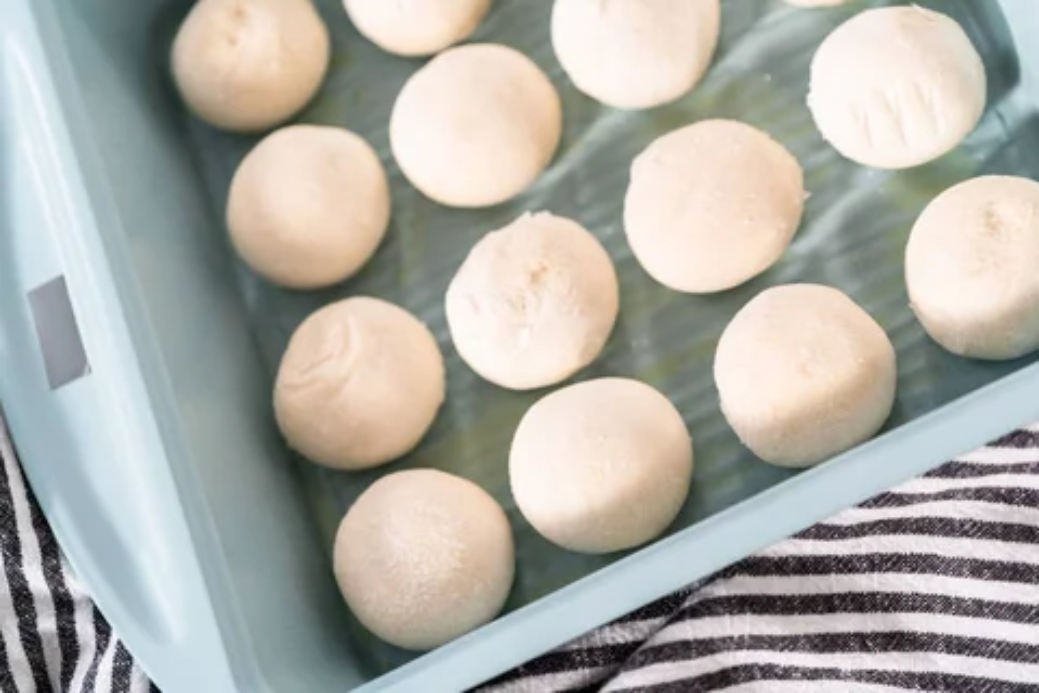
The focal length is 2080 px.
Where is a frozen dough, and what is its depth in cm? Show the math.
Position in the image: (600, 466)
Edges: (514, 492), (689, 438)
Apparent span = √((689 − 514)² + (492 − 438)²) = 183 px
True span ≈ 4.6 cm
Distance from the camera = focal length × true span / apparent span = 2080 × 4.6 / 183 = 52.3 cm
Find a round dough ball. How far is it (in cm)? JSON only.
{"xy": [998, 267], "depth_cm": 51.3}
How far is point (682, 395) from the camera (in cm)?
54.4
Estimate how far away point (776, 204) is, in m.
0.533
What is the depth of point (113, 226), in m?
0.509
